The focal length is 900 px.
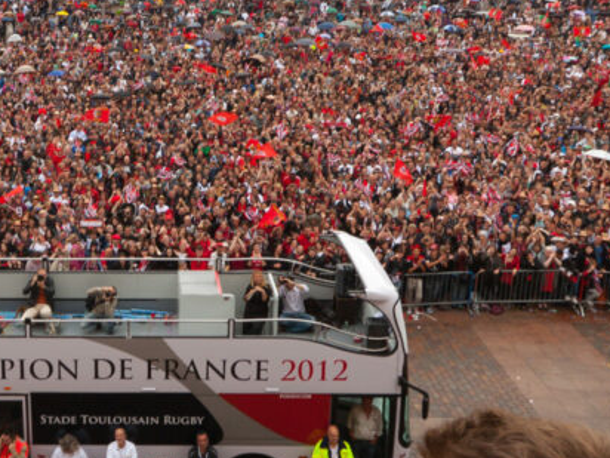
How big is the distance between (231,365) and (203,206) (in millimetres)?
9635

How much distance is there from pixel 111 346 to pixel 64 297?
216cm

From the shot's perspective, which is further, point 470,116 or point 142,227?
point 470,116

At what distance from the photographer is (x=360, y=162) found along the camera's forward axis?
23.7m

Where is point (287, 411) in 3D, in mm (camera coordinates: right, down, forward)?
(-233, 2261, 11323)

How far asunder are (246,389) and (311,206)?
10102 millimetres

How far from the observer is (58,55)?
33.6 metres

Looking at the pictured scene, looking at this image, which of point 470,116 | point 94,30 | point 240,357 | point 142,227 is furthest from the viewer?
point 94,30

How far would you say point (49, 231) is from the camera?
18.7 m

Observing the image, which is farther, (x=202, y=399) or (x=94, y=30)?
(x=94, y=30)

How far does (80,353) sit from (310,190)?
1202cm

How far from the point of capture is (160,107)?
27940 millimetres

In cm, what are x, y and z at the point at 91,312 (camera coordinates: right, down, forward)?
(-284, 111, 1172)

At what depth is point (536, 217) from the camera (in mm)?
20845

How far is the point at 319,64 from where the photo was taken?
115 ft

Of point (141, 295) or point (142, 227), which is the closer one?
point (141, 295)

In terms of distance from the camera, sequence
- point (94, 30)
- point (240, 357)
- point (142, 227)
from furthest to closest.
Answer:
point (94, 30), point (142, 227), point (240, 357)

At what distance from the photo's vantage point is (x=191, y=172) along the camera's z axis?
73.3 ft

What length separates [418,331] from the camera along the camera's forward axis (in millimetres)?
17825

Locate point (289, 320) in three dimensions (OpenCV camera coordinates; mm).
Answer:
(-204, 1076, 10702)

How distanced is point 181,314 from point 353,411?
8.08 feet

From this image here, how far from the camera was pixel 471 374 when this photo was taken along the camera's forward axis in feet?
53.3

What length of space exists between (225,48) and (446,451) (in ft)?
120
